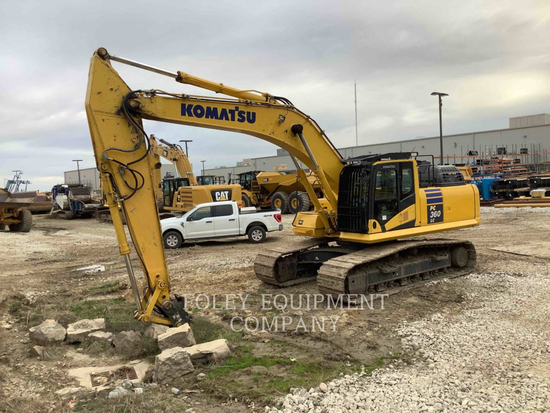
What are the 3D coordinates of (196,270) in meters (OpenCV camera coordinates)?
(-2.11, 1.72, 11.84)

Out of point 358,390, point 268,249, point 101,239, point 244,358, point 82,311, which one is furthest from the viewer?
point 101,239

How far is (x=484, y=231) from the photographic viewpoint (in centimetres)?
1703

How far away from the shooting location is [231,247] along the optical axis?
15859 millimetres

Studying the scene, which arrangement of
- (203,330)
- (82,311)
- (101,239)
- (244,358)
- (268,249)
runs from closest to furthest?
1. (244,358)
2. (203,330)
3. (82,311)
4. (268,249)
5. (101,239)

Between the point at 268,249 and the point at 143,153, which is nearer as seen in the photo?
the point at 143,153

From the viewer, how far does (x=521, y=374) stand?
509 centimetres

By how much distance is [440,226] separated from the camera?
31.2ft

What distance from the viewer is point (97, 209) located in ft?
98.8

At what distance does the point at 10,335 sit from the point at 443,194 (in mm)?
8664

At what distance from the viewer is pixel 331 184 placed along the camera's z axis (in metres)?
9.15

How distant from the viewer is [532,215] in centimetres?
2088

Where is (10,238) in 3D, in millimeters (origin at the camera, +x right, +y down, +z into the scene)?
(-11749, 1415, 19562)

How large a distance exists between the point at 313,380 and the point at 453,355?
1.93m

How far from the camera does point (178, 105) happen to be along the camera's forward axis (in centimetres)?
692

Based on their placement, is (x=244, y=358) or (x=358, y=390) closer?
(x=358, y=390)

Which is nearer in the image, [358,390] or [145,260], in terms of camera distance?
[358,390]

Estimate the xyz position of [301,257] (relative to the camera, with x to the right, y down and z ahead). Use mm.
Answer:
(586, 1118, 9742)

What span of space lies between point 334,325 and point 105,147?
4.40m

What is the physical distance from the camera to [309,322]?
287 inches

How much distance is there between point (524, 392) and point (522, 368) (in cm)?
74

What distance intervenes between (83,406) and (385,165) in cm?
650

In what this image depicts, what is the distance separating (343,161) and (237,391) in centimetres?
546
